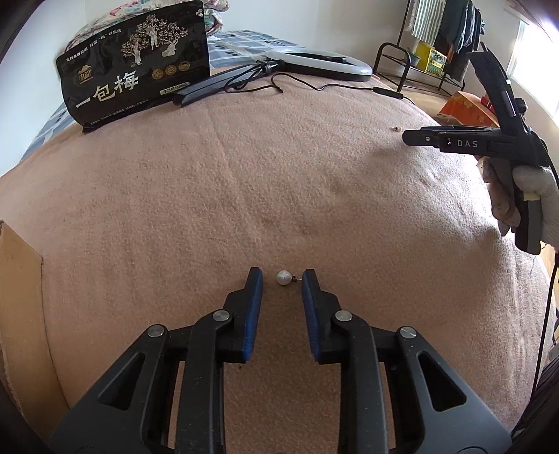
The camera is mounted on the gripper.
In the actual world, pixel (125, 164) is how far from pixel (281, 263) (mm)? 187 mm
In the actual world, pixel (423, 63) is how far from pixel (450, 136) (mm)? 2014 mm
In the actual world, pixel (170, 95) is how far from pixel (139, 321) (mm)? 301 mm
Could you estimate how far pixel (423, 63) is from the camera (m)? 1.192 m
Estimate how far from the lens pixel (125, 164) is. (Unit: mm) 176 mm
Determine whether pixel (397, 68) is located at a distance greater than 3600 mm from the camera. no
